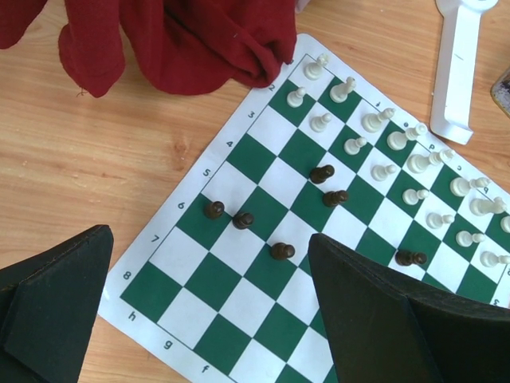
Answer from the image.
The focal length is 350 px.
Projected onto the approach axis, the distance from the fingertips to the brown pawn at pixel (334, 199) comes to 11.8 cm.
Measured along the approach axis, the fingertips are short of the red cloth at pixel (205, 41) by 21.7 cm.
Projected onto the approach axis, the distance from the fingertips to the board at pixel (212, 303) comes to 3.5 cm.
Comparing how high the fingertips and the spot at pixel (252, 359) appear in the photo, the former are higher.
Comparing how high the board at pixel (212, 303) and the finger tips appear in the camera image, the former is lower.
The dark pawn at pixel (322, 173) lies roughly 19.6 cm from the fingertips.
